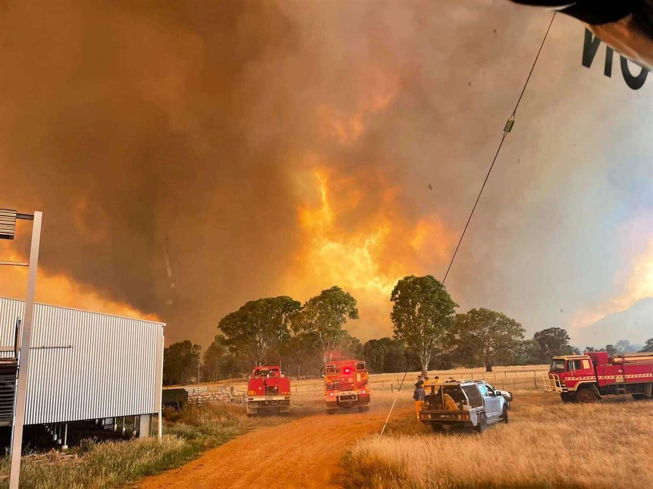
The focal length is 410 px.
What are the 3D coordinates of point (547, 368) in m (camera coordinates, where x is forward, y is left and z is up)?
(36.59, -19.64, -11.06)

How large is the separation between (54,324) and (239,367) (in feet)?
136

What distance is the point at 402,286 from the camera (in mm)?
34656

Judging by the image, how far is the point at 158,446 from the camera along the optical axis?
14703 mm

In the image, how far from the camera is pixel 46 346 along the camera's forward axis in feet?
49.0

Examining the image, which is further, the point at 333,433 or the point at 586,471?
the point at 333,433

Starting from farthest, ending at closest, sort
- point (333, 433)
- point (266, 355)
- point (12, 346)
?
point (266, 355) > point (333, 433) > point (12, 346)

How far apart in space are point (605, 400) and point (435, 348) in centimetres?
1738

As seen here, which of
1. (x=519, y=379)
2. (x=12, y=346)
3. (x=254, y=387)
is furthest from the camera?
(x=519, y=379)

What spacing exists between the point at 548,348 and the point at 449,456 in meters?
31.6

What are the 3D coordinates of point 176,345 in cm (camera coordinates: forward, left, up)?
(5428, 1976, -1330)

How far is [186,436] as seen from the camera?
17.3m

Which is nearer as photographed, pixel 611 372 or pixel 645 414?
pixel 645 414

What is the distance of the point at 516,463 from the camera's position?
9.22 meters

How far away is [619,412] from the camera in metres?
15.0

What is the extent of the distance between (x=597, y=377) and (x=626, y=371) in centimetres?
130

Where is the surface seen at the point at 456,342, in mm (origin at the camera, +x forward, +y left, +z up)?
(36844, -11664, -8743)

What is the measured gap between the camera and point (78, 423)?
20.7 metres

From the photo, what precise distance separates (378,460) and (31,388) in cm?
1211

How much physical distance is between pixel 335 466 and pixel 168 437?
26.5ft

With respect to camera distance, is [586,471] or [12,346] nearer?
[586,471]

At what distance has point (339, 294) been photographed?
44.2 metres

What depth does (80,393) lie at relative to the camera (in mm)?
15523
